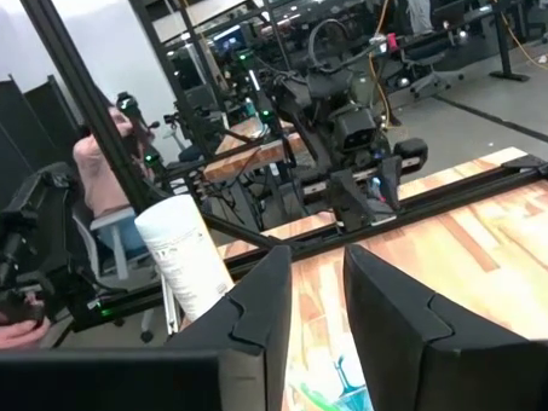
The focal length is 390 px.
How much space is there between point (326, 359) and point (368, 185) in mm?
242

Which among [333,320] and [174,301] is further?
[174,301]

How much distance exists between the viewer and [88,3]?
3.419m

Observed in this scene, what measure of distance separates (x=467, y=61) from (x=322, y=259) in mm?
4597

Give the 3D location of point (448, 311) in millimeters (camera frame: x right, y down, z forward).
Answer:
(31, 19, 68)

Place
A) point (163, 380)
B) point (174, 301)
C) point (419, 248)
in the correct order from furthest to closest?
point (174, 301) → point (419, 248) → point (163, 380)

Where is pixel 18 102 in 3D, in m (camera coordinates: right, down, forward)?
(-1.970, -0.801, 3.062)

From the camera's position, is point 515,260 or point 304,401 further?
point 515,260

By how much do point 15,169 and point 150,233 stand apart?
9.065 ft

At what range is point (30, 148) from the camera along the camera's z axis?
303.7 cm

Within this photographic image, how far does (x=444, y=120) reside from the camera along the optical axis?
346.9cm

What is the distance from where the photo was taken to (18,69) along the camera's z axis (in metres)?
3.423

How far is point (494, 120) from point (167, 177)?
260.6 cm

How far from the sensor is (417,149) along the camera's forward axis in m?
0.531

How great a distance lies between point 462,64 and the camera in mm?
4429

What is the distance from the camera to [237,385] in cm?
4.3

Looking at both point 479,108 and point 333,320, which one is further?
point 479,108

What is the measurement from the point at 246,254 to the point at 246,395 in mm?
790

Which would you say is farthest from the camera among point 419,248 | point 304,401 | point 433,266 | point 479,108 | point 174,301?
point 479,108

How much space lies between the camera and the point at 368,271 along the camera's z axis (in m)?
0.091

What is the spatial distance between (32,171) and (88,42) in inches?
51.78

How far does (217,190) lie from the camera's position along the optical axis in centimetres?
196.3

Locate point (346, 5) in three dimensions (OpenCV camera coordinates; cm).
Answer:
(75.1, -206.2, 397.1)
